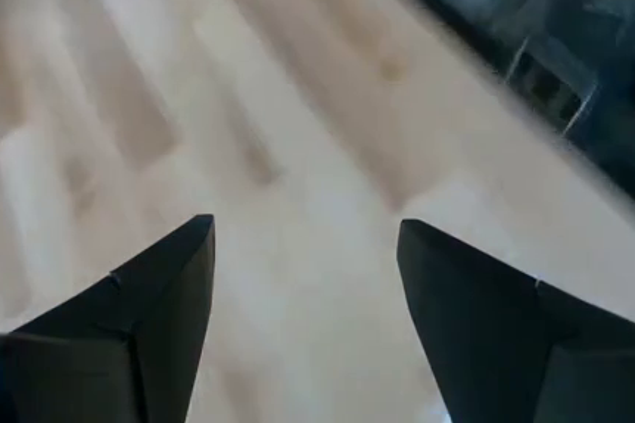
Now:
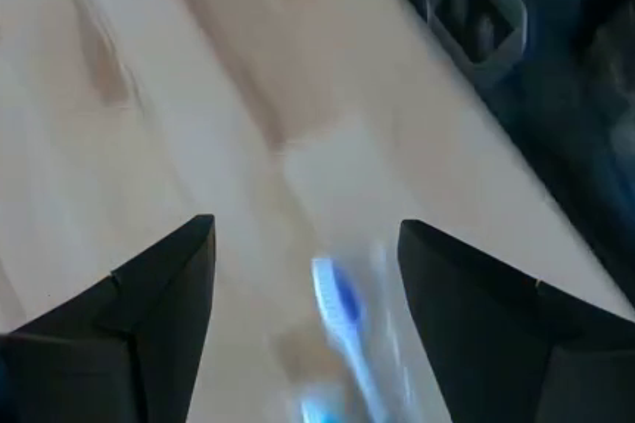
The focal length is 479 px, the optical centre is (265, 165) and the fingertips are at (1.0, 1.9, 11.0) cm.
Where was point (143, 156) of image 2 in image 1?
[292, 222]
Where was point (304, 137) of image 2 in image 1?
[420, 197]
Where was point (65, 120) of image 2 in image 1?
[231, 199]
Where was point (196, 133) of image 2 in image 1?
[330, 202]
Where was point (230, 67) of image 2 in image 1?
[351, 147]
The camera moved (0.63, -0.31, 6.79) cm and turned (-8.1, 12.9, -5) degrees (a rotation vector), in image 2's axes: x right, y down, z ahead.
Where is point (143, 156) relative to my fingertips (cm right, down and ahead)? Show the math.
Match in image 1: (292, 222)
Lens distortion: small
Corrected for the turn = (292, 222) rotated by (8.1, -12.9, 5) degrees = (181, 152)
Shift in x = 181 - 143 = 38 px
Pixels from centre = 181 - 265 = -84 px
Depth = (focal length × move right - pixels from centre × move ahead) / shift = (479 × 0.63 - (-84) × 6.79) / 38 = (301.77 - (-570.36)) / 38 = 872.13 / 38 = 23.0 cm
Right of the camera = (x - centre x) × depth / focal length = (143 - 265) × 23.0 / 479 = -5.9 cm
Down from the camera = (y - centre y) × depth / focal length = (156 - 165) × 23.0 / 479 = -0.4 cm
From the fingertips = (right, down, depth) - fingertips = (-5.9, -0.4, 23.0) - (1.0, 1.9, 11.0) = (-6.9, -2.3, 12.0) cm
Between the fingers? no
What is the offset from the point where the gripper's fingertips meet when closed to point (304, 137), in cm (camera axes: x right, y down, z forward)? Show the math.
Match in image 1: (420, 197)
Lens distortion: small
Corrected for the turn = (420, 197) rotated by (8.1, -12.9, 5) degrees = (307, 137)
Shift in x = 307 - 304 = 3 px, too small to triangulate
Depth ≈ 22.1 cm
Right of the camera = (x - centre x) × depth / focal length = (304 - 265) × 22.1 / 479 = 1.8 cm
Down from the camera = (y - centre y) × depth / focal length = (137 - 165) × 22.1 / 479 = -1.3 cm
From the fingertips = (right, down, depth) - fingertips = (1.8, -1.3, 22.1) - (1.0, 1.9, 11.0) = (0.8, -3.2, 11.1) cm
Between the fingers? no
